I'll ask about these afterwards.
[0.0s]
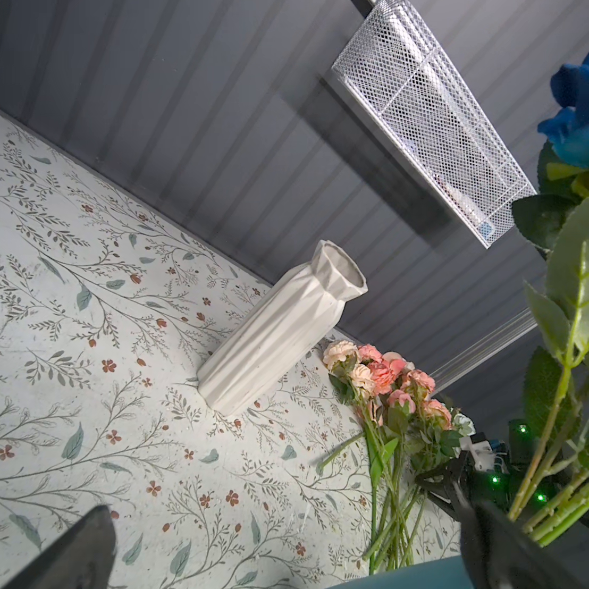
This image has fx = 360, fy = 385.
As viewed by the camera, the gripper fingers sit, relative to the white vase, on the left.
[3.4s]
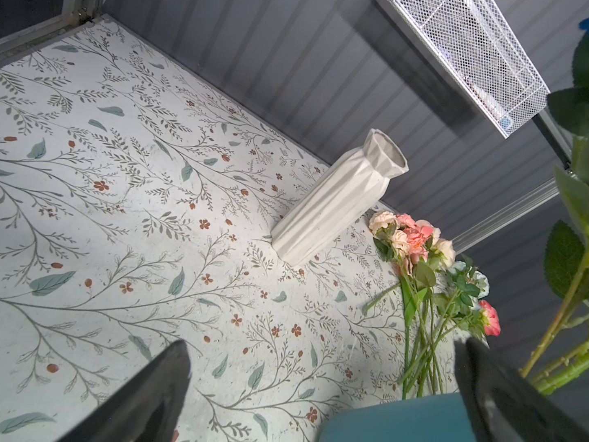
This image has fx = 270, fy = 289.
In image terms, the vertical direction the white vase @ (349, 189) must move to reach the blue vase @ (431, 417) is down.
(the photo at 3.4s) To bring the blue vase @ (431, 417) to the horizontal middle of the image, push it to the left.
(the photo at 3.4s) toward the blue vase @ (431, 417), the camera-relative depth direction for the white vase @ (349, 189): closer
